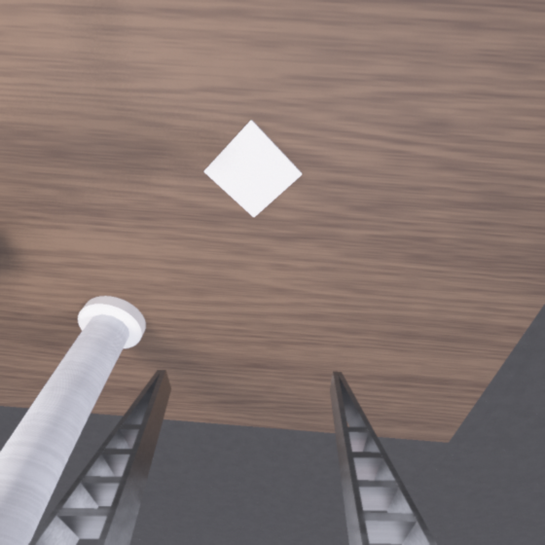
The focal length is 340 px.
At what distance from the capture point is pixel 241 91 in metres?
0.32

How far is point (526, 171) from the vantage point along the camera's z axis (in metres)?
0.34

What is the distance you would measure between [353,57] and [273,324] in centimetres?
33.4

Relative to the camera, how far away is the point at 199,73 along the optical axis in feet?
1.02

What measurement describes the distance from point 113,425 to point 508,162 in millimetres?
2275

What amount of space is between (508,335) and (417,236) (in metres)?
0.22

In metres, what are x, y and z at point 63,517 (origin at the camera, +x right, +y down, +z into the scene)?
(-0.053, 0.062, 0.086)

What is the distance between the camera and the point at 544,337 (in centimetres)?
139.1

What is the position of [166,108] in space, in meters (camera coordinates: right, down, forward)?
(-0.102, -0.158, 0.329)

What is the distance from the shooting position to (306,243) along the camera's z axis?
1.342 feet

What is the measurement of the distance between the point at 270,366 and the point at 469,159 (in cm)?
39.1

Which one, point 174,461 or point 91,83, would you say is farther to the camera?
point 174,461

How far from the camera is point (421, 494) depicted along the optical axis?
90.73 inches

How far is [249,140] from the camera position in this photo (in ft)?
1.11

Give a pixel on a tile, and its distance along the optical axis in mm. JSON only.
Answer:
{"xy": [253, 169], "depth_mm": 355}

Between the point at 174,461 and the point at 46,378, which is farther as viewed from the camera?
the point at 174,461

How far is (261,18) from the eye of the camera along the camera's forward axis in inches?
11.15

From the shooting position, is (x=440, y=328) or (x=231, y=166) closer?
(x=231, y=166)
